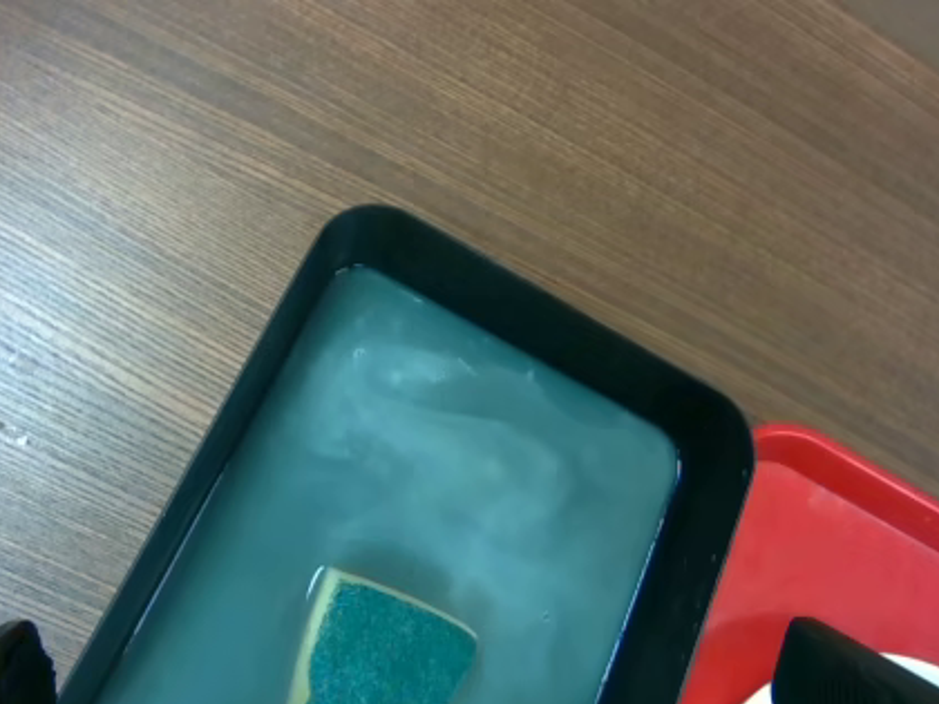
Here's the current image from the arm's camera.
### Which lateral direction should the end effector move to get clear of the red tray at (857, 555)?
Left.

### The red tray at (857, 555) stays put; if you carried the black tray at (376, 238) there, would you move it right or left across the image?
Right.

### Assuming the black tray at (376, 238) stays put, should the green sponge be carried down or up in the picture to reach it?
Up.

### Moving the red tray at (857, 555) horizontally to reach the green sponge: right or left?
Left.

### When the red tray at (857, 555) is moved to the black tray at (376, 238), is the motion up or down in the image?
Up.

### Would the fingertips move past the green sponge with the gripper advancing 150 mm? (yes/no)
Yes.

